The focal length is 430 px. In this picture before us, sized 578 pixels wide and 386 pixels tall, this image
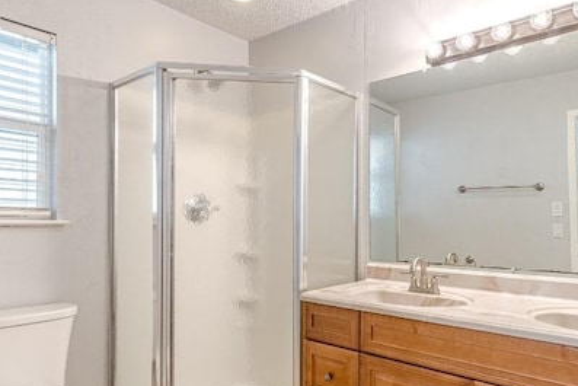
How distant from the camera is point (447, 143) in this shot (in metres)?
2.06

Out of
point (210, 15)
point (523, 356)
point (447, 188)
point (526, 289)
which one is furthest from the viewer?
point (210, 15)

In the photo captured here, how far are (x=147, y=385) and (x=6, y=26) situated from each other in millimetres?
1684

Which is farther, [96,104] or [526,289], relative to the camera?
[96,104]

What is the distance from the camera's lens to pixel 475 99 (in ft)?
6.50

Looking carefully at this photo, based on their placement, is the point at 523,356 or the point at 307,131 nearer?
the point at 523,356

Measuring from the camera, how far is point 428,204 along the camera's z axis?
2.09 m

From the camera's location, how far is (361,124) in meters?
2.36

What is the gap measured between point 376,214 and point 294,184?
517 millimetres

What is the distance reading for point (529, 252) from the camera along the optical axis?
1.75 m

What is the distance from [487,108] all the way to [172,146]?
4.78 feet

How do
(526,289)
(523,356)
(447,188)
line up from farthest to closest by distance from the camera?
(447,188) → (526,289) → (523,356)

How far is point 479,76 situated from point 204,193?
55.0 inches

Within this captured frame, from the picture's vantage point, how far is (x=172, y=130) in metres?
2.04

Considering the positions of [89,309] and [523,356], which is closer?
[523,356]

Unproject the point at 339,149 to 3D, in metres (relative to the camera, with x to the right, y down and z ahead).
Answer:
(0.28, -0.23, 2.28)

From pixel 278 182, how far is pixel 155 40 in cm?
114

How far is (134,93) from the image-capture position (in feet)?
7.16

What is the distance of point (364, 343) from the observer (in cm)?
161

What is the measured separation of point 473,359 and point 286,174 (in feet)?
3.82

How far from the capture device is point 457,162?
2021mm

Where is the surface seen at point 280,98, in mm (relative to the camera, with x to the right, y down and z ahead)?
(-32, -449, 2117)

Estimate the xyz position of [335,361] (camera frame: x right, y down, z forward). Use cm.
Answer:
(20, 70, 171)
